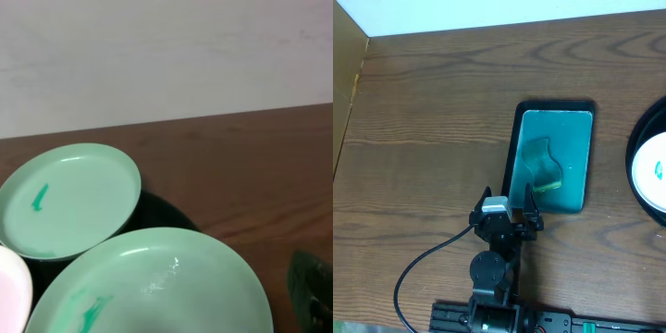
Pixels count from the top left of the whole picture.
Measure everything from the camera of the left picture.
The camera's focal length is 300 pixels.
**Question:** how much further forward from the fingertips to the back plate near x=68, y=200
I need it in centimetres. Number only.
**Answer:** 26

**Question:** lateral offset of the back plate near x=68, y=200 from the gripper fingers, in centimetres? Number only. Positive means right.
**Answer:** -9

